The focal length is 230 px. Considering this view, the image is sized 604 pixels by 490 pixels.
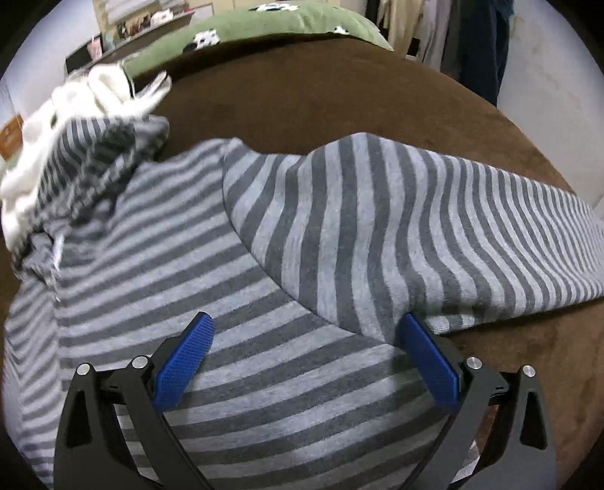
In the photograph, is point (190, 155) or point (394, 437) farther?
point (190, 155)

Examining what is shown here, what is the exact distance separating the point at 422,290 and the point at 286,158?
0.13 metres

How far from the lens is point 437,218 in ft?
0.42

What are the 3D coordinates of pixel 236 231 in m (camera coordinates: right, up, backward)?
(-0.040, 0.011, -0.134)

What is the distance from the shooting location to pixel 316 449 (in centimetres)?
7.6

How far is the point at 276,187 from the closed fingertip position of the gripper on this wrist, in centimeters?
8.0

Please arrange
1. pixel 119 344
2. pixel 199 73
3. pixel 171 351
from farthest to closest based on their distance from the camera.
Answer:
1. pixel 199 73
2. pixel 119 344
3. pixel 171 351

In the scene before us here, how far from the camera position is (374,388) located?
8.9cm

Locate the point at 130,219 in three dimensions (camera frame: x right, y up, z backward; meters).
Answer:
(-0.135, 0.024, -0.145)

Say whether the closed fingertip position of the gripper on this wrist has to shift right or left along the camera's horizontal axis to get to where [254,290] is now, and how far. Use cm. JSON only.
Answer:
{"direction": "left", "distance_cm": 2.5}

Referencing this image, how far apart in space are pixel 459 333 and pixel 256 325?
0.11 meters

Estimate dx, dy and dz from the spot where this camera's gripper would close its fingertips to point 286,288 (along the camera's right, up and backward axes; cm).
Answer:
(-0.8, 1.6, 1.4)

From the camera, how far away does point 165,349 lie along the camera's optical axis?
7.5 cm

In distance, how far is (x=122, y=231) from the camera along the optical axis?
14.1 centimetres

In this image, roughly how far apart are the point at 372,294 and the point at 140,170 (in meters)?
0.20

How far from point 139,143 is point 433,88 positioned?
0.39m

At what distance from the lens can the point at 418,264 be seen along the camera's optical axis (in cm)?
10.9

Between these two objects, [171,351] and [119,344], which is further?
[119,344]

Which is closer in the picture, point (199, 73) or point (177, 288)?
point (177, 288)

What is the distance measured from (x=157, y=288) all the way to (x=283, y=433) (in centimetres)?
10.5

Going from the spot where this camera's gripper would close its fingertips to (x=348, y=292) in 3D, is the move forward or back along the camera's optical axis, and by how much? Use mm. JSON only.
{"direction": "back", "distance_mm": 19}

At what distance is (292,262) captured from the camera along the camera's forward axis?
122 millimetres

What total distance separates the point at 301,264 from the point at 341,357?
5.1 centimetres

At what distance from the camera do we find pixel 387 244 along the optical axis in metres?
0.12

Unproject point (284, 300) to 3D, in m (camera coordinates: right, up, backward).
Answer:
(-0.009, -0.025, -0.114)

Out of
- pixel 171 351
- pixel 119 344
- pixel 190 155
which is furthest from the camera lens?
pixel 190 155

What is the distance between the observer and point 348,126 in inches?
7.84
